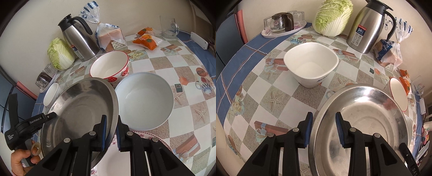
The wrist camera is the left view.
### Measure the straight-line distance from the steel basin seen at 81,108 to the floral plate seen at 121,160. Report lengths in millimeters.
151 millimetres

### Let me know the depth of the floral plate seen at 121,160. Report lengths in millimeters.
132 millimetres

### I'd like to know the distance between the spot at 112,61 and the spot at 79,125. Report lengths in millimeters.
216 millimetres

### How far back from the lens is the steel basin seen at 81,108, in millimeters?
189 millimetres

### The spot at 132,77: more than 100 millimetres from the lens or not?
yes

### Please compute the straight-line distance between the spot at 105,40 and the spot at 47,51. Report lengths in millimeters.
346 millimetres

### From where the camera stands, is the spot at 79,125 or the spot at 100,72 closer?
the spot at 79,125

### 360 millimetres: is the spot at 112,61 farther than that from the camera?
no

